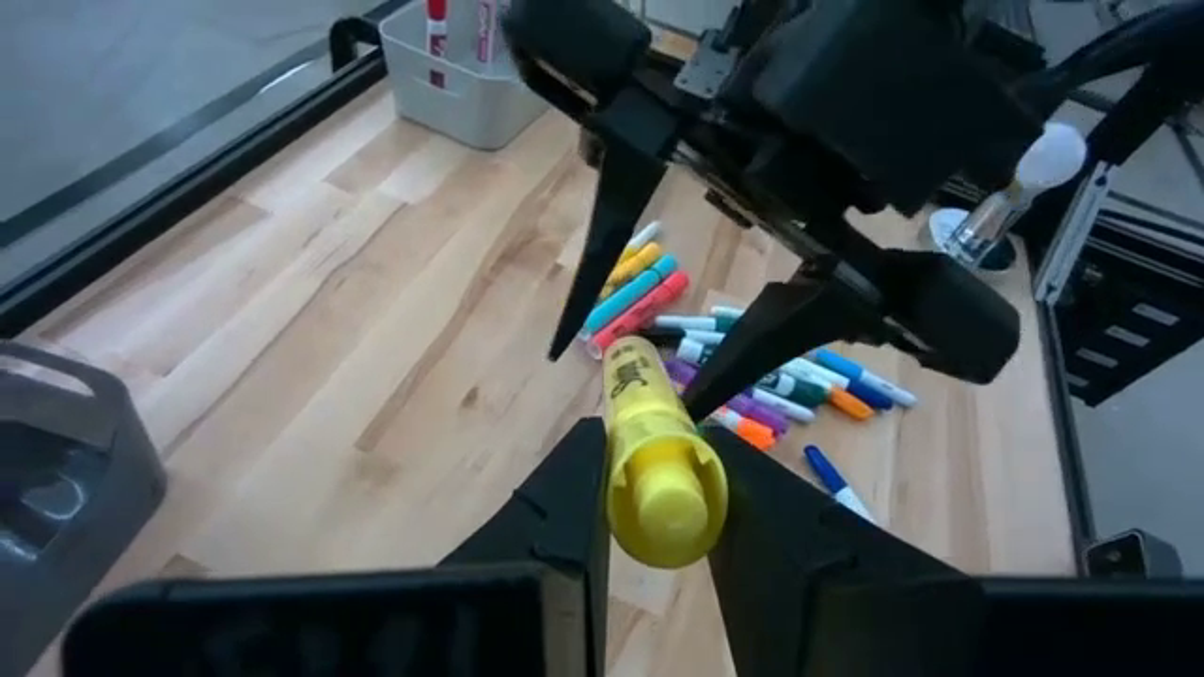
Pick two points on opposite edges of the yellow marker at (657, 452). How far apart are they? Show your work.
Physical size ≈ 1.6 cm
Opposite edges: (607, 453), (711, 451)
Apparent size = √((711 - 607)² + (453 - 451)²) = 104 px
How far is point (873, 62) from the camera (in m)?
0.13
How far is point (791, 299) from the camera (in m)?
0.20
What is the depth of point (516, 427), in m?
0.42
